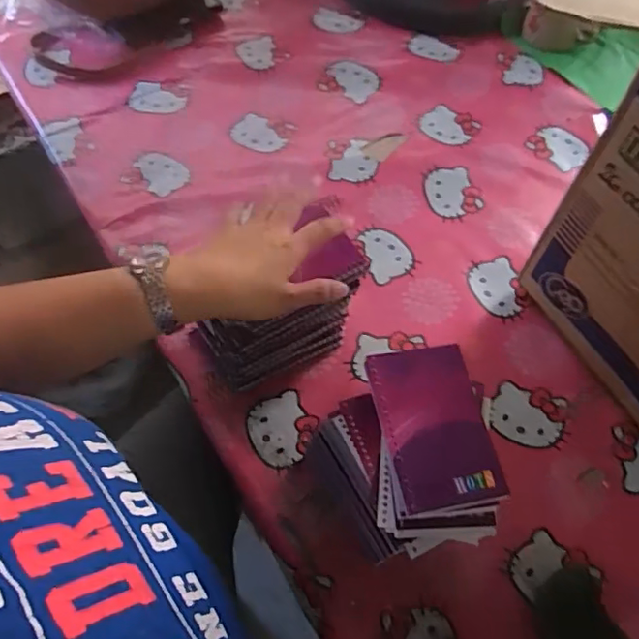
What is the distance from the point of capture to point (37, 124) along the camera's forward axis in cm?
81.5

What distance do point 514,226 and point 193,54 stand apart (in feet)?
1.755

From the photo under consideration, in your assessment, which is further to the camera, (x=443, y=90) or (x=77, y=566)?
(x=443, y=90)

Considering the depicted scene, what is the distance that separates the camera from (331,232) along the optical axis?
19.60 inches

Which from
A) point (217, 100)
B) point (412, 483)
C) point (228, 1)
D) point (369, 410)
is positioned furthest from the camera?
point (228, 1)

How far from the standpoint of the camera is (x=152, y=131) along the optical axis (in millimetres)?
819

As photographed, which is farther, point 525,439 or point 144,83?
point 144,83

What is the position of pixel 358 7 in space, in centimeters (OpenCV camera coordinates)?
(6.2, -47.7, 96.9)

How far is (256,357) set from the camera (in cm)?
57.7

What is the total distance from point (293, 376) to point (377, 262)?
188mm

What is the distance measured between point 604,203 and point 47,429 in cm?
49.2

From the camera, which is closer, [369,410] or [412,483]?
[412,483]

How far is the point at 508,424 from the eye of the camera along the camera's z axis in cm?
59.1

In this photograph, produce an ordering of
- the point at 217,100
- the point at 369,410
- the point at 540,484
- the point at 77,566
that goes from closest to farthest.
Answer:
the point at 77,566
the point at 369,410
the point at 540,484
the point at 217,100

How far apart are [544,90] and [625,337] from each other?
1.511ft

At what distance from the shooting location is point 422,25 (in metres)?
0.944

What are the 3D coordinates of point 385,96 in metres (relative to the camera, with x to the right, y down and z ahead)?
(0.094, -0.306, 0.857)

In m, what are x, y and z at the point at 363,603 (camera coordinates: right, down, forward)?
(0.041, 0.268, 0.495)

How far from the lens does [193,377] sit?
0.618 meters

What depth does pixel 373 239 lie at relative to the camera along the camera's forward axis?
28.58 inches

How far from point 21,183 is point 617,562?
3.707 ft

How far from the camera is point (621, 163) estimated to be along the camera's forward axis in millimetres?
499

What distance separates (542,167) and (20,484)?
75.0cm
